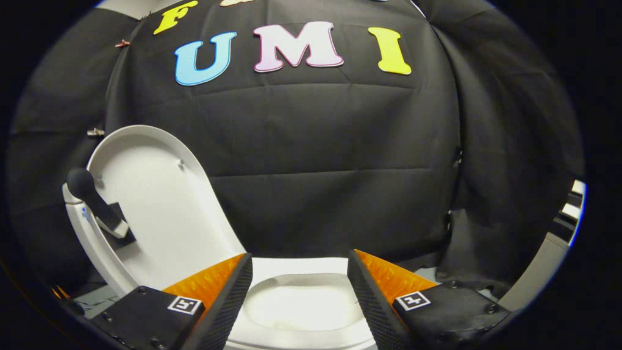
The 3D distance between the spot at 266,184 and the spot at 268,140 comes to 7.2 inches.
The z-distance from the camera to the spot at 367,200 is 29.6 inches.
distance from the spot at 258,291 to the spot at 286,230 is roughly 15.3 inches
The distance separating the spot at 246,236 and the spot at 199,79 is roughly 30.4 inches.
